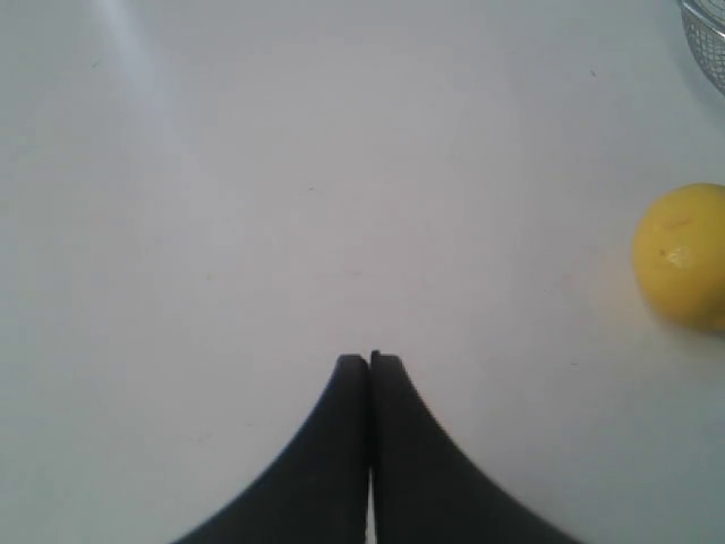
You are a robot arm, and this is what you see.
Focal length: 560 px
The estimated depth of the point at [239, 241] from the camera is 11in.
From the viewpoint of this photo, the point at [142, 263] is 11in away.
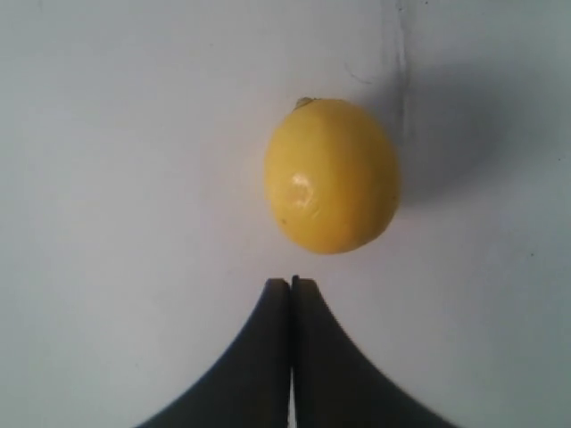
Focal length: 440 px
The estimated depth of the point at [178, 351] from the camera is 9in.
From the viewpoint of this photo, the point at [358, 225] is 7in away.
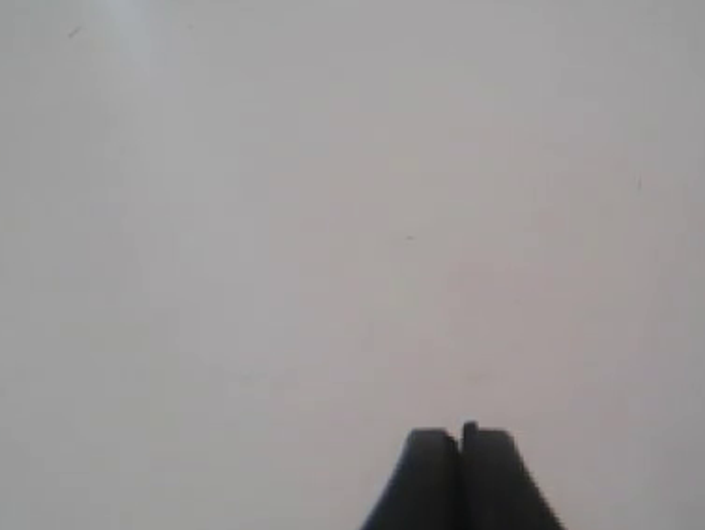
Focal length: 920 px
The estimated depth of the point at [266, 471] from the camera is 10in.
From the viewpoint of this photo, the point at [346, 313] is 12in away.
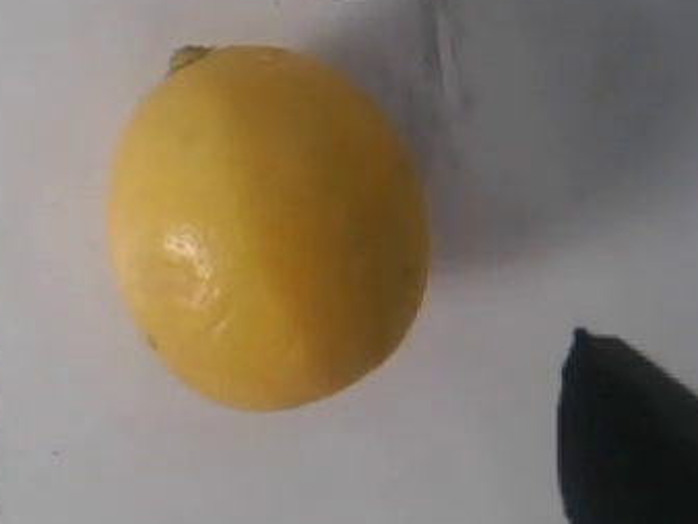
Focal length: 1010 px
The estimated depth of the point at [252, 246] from the camera is 6in.
From the viewpoint of this photo, the point at [166, 69] is 8in away.
